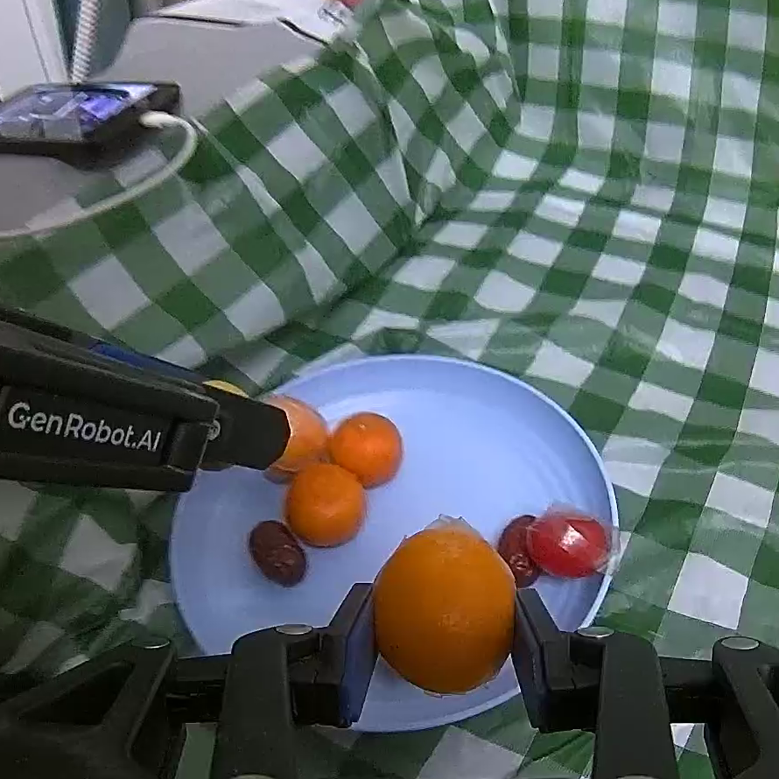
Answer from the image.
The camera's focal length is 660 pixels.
**If the camera faces along -z, as in OpenGL, which would have the smaller z coordinate, the wrinkled brown date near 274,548 or the orange near 444,595?**
the wrinkled brown date

**Which side of the frame, left or right, would you cut away to lose the wrinkled brown date while keeping the orange near 444,595?**
left

**Of the orange near 444,595 and the wrinkled brown date, how many sit further right in the photo than the wrinkled brown date: none or one?**
one

